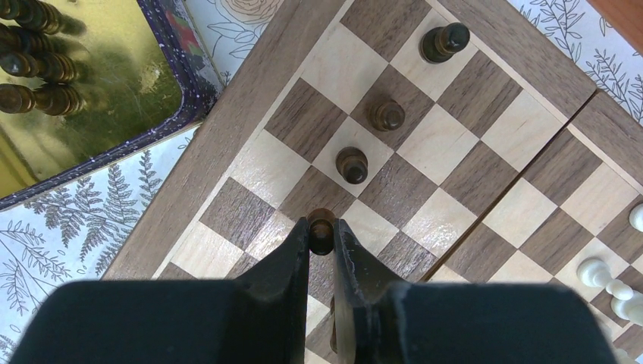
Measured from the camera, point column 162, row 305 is 32 mm away.
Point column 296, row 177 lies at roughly 169 mm from the camera.
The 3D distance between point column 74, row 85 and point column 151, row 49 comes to 50 mm.
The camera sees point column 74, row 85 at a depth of 179 mm.
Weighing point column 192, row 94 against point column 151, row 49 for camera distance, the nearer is point column 192, row 94.
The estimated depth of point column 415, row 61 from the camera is 154 mm.
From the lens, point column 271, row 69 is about 155 mm away.
